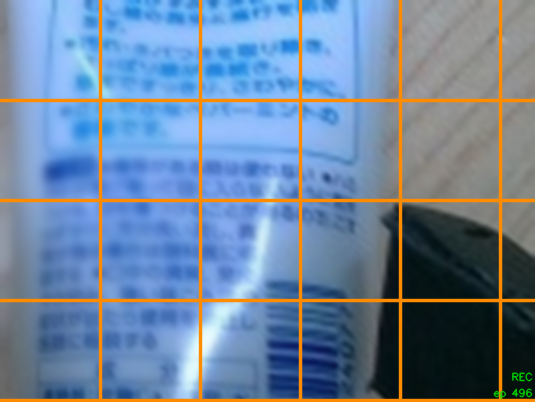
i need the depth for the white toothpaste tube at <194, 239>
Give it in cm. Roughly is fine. Estimated at 11 centimeters.
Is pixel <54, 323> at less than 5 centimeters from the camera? No
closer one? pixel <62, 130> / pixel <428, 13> Going with pixel <62, 130>.
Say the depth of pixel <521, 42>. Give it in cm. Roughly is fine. Depth: 15 centimeters.
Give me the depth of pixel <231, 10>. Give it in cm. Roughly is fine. 12 centimeters.
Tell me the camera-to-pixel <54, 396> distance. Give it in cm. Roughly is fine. That's 10 centimeters.
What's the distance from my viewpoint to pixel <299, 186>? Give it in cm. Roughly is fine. I'd estimate 11 centimeters.
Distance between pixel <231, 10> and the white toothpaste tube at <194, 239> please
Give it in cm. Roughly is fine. I'd say 3 centimeters.
